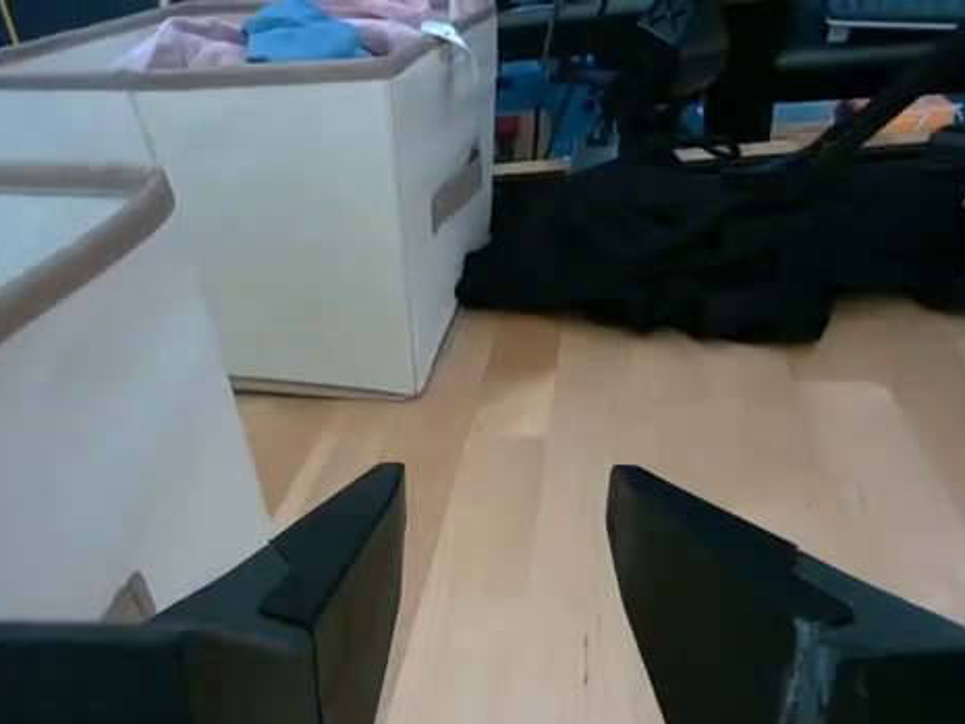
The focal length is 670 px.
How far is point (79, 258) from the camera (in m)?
0.15
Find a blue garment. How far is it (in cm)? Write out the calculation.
Location: (293, 34)
Edges: (243, 31), (355, 31)
Size in pixels = 355 - 243 = 112 px
Physical size: about 7.5 cm
Depth = focal length * physical size / size in pixels = 670 * 7.5 / 112 = 44.9 cm
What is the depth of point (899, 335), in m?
0.43
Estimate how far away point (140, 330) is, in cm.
18.0
